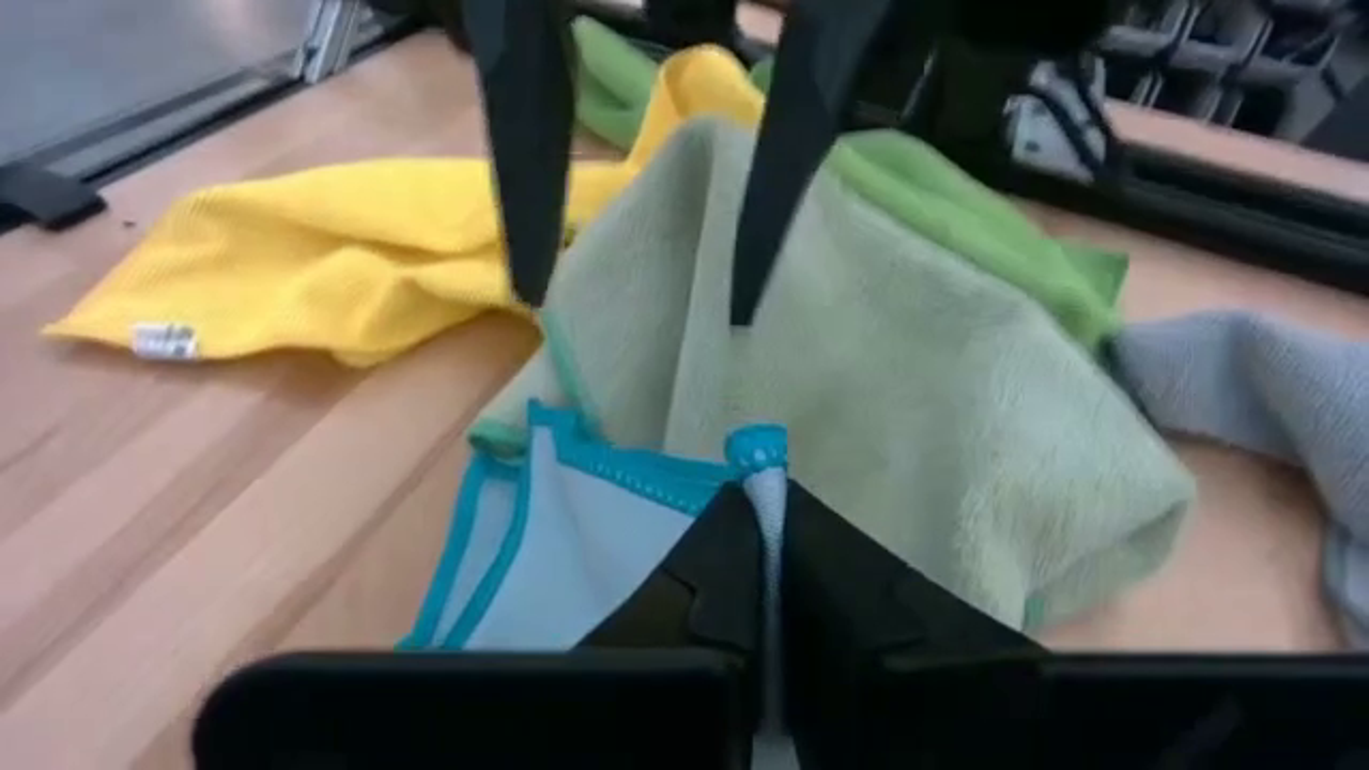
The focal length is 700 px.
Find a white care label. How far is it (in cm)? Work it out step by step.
Pixel: (163, 341)
Opposite edges: (134, 339), (195, 343)
Size in the image = sqrt((195 - 134)**2 + (343 - 339)**2) = 61 px
True size ~ 2.1 cm
Distance = focal length * true size / size in the image = 700 * 2.1 / 61 = 24.1 cm
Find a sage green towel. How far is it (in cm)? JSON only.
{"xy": [972, 441], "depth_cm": 19.3}
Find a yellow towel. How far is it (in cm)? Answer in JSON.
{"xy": [339, 257], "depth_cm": 28.3}
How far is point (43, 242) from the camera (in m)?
0.29
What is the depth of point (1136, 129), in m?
0.45
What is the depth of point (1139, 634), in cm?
21.9
